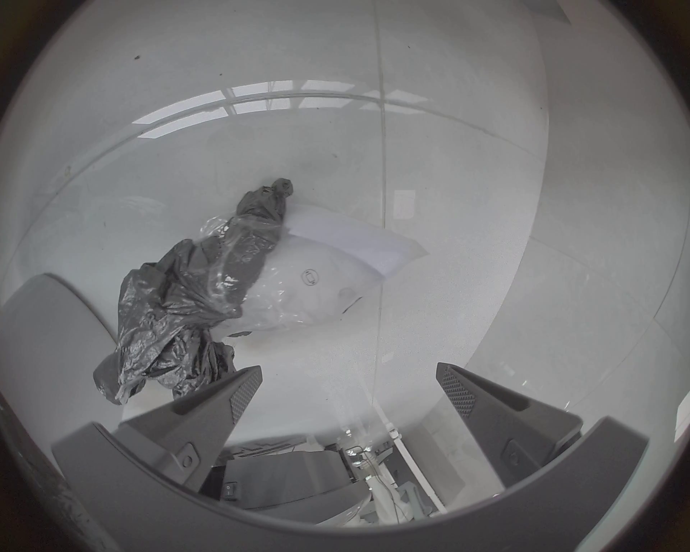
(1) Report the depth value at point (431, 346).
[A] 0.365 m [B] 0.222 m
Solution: [A] 0.365 m
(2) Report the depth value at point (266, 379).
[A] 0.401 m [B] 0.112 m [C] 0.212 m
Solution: [C] 0.212 m
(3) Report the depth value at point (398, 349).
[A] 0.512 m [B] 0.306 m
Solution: [B] 0.306 m
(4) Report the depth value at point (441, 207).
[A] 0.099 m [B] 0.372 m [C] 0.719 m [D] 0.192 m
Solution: [D] 0.192 m
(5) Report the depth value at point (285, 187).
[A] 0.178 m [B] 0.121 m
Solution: [B] 0.121 m
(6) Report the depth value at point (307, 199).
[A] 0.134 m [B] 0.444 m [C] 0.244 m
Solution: [A] 0.134 m
